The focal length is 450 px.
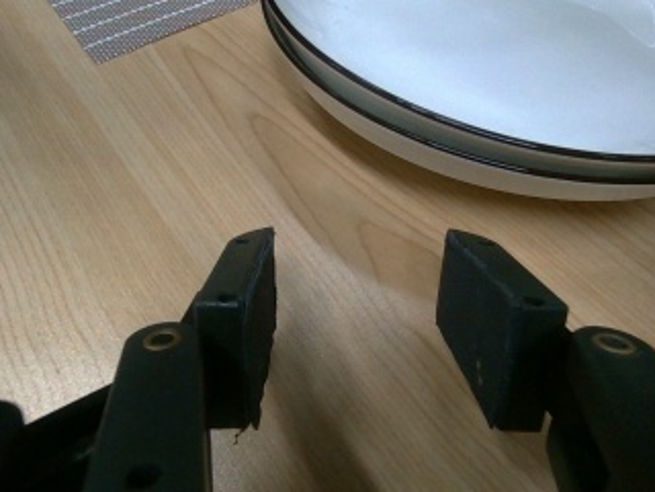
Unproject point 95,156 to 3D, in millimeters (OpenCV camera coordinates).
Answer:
(-78, -30, 146)

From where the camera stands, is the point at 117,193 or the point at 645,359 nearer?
the point at 645,359

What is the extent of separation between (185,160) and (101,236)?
0.119 ft

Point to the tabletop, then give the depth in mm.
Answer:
(35, 185), 139 mm

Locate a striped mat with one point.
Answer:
(142, 19)

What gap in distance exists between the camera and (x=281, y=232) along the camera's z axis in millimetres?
132

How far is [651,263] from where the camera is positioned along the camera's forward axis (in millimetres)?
131

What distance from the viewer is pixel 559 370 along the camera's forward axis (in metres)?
0.071

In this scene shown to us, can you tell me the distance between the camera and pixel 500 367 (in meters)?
0.074

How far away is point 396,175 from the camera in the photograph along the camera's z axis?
146mm

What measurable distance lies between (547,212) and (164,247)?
0.117 metres

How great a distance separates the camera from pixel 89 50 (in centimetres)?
17.7

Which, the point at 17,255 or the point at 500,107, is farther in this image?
the point at 500,107

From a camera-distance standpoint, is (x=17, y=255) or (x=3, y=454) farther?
(x=17, y=255)

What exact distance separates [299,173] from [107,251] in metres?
0.063

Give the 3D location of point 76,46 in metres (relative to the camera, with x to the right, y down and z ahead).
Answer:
(-0.103, -0.082, 0.179)

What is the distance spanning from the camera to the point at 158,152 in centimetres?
14.8

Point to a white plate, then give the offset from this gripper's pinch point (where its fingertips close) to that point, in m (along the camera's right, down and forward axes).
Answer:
(537, 83), offset (0.068, -0.063, 0.044)

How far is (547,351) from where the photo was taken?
0.233 ft

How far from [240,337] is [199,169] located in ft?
0.293
